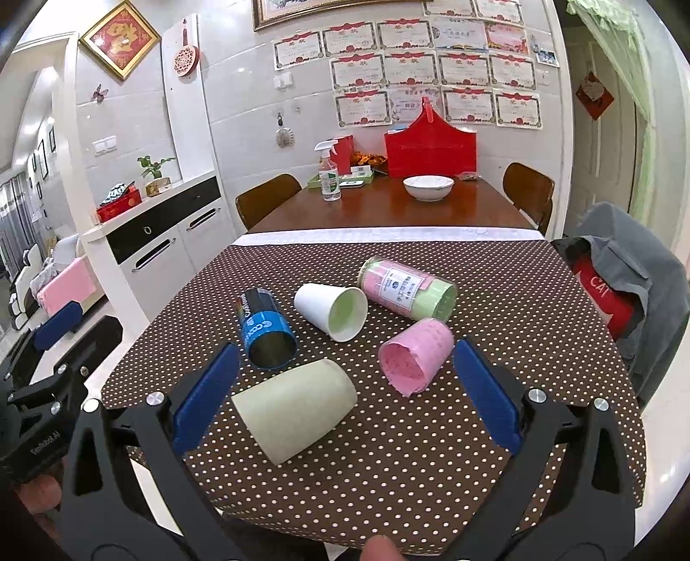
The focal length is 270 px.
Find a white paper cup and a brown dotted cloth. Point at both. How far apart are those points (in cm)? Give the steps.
White paper cup: pixel (322, 304), depth ≈ 33.3 cm
Brown dotted cloth: pixel (406, 470), depth ≈ 19.1 cm
Offset in the image plane ≈ 16.7 cm
Depth offset = 33.3 - 19.1 = 14.2 cm
Distance = √(offset in the image plane² + depth offset²) = √(16.7² + 14.2²) = 21.9 cm
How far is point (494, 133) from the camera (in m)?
1.094
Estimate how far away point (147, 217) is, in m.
1.017
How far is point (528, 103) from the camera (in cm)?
94.8
